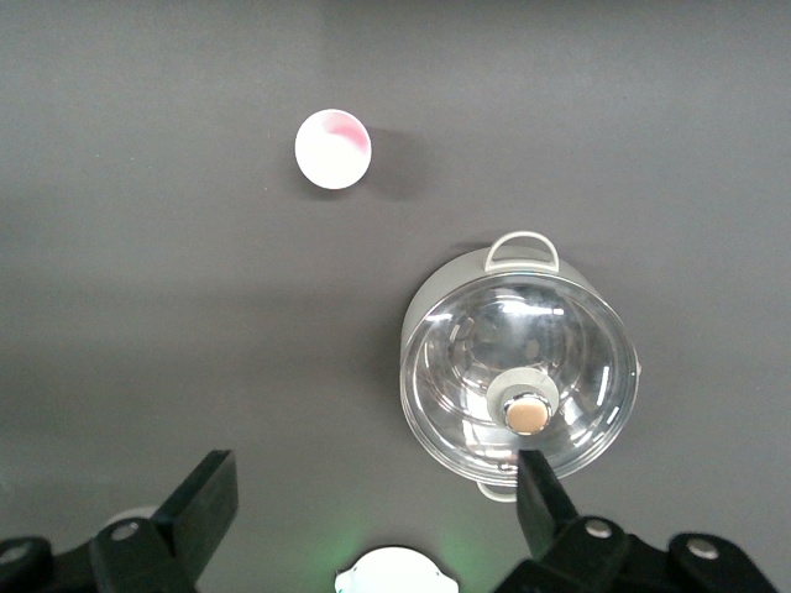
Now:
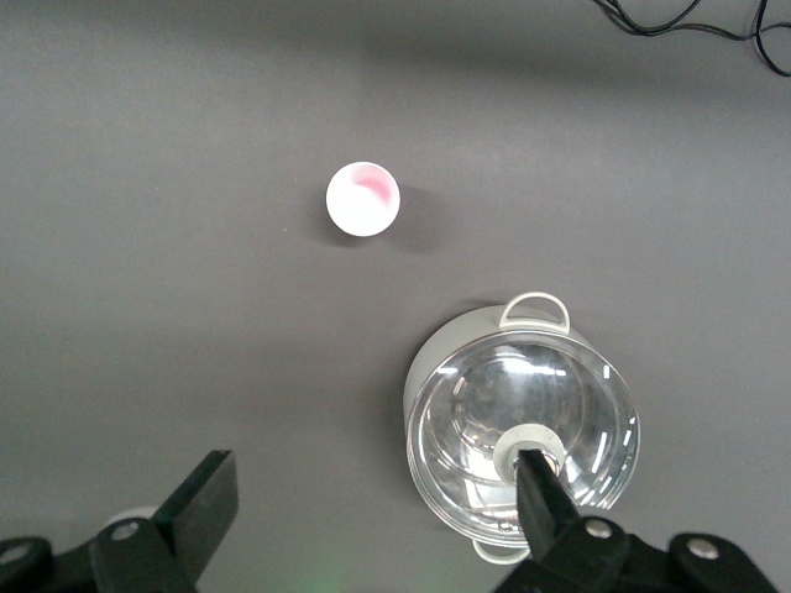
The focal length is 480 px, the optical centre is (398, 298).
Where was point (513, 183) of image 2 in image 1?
[496, 114]
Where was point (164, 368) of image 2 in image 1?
[168, 337]
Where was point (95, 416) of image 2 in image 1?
[112, 387]
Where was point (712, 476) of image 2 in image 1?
[724, 401]
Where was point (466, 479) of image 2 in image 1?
[465, 421]
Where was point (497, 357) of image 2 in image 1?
[493, 300]
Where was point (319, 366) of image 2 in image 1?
[316, 322]
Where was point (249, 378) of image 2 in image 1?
[249, 340]
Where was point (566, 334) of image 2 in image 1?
[556, 273]
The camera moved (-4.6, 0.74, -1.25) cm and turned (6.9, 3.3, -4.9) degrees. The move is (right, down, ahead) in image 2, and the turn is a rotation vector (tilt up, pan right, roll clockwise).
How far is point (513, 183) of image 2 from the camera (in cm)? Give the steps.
Same point in image 1: (496, 114)
Lens distortion: small
With the camera's turn undone = (496, 114) rotated by (-6.9, -3.3, 4.9) degrees = (477, 186)
Disparity in x = 477 - 513 = -36 px
Pixels from centre = 477 - 398 = 79 px
Depth = (focal length * move right - pixels from centre * move ahead) / disparity = (480 * (-4.6) - 79 * (-1.25)) / (-36) = (-2208 - (-98.75)) / (-36) = -2109.25 / (-36) = 58.6 cm
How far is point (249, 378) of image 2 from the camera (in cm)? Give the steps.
Same point in image 1: (249, 340)
Lens distortion: small
With the camera's turn undone = (249, 340) rotated by (-6.9, -3.3, 4.9) degrees = (210, 386)
Disparity in x = 210 - 249 = -39 px
Pixels from centre = 210 - 398 = -188 px
Depth = (focal length * move right - pixels from centre * move ahead) / disparity = (480 * (-4.6) - (-188) * (-1.25)) / (-39) = (-2208 - 235) / (-39) = -2443 / (-39) = 62.6 cm
